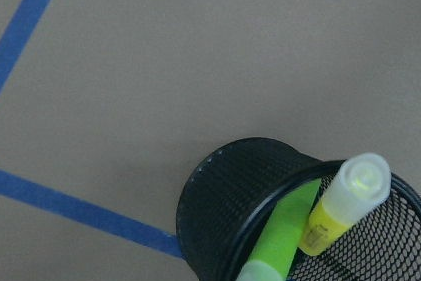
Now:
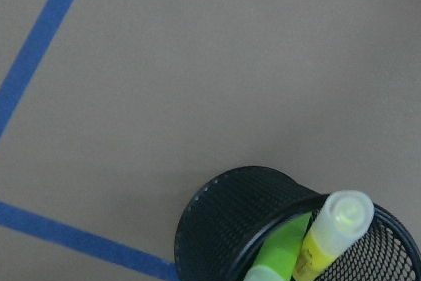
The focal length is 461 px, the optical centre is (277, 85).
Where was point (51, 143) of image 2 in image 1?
[48, 108]
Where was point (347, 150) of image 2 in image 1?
[355, 124]
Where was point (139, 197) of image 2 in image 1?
[140, 167]
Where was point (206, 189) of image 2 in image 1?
[209, 160]
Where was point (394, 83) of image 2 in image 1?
[405, 56]
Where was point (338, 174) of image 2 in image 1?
[345, 148]
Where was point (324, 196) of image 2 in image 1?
[338, 162]
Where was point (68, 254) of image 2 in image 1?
[66, 224]
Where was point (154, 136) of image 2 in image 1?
[156, 104]
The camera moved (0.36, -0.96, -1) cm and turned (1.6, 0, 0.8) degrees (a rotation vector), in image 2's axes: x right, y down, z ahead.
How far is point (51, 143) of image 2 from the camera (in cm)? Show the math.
Same point in image 1: (48, 108)
Lens distortion: small
With the camera's turn undone = (48, 108) rotated by (-1.6, 0, -0.8) degrees = (48, 124)
Shift in y = 124 - 143 = -19 px
Pixels from centre = 124 - 85 = 39 px
Depth = (focal length * move down - pixels from centre * move ahead) / shift = (461 * (-0.96) - 39 * (-1)) / (-19) = (-442.56 - (-39)) / (-19) = -403.56 / (-19) = 21.2 cm
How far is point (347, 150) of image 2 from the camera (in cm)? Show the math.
Same point in image 1: (355, 124)
Lens distortion: small
With the camera's turn undone = (355, 124) rotated by (-1.6, 0, -0.8) degrees = (356, 136)
Shift in y = 136 - 150 = -14 px
Pixels from centre = 136 - 85 = 51 px
Depth = (focal length * move down - pixels from centre * move ahead) / shift = (461 * (-0.96) - 51 * (-1)) / (-14) = (-442.56 - (-51)) / (-14) = -391.56 / (-14) = 28.0 cm
